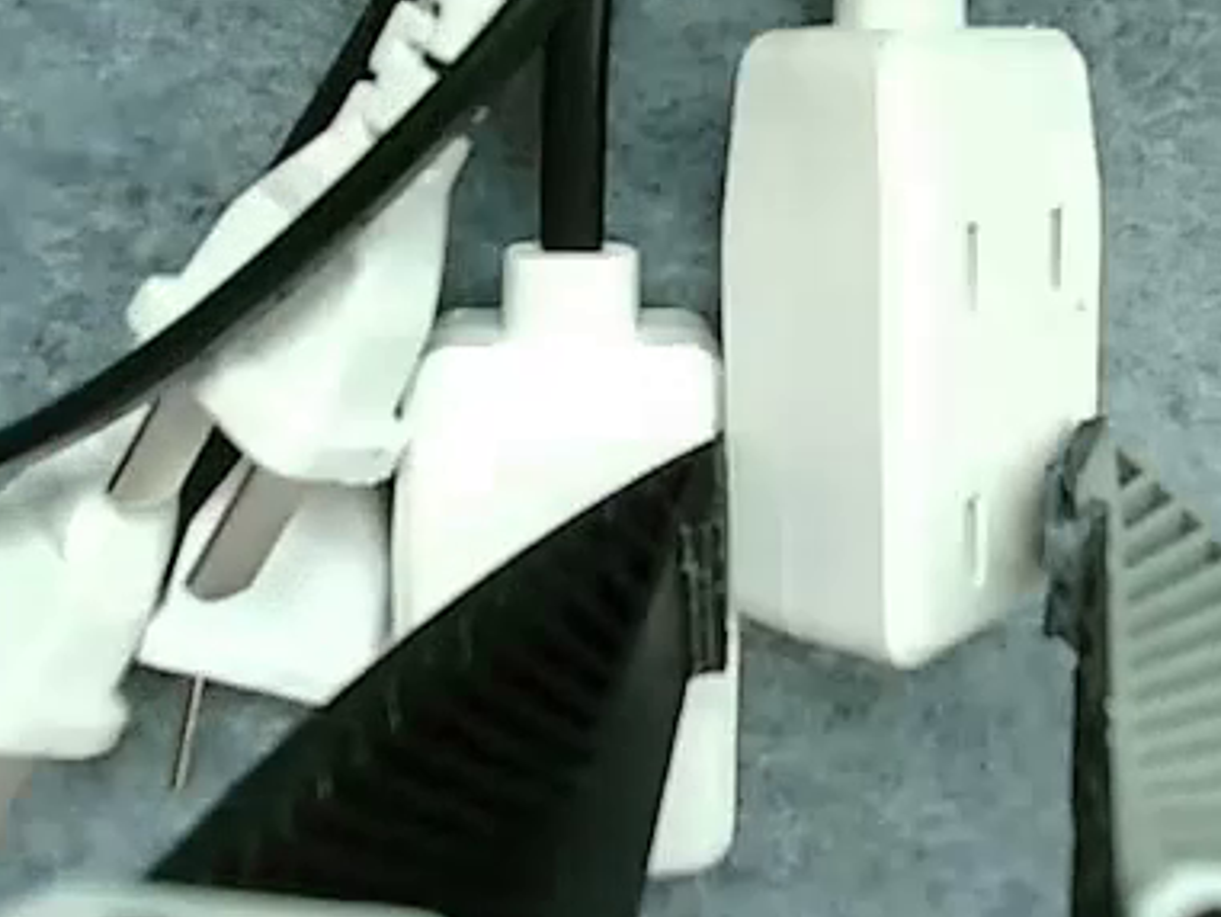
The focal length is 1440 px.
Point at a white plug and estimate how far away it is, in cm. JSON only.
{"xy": [911, 197], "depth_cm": 10.7}
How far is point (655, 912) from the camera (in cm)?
15.0
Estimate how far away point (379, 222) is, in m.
0.108
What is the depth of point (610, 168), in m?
0.129
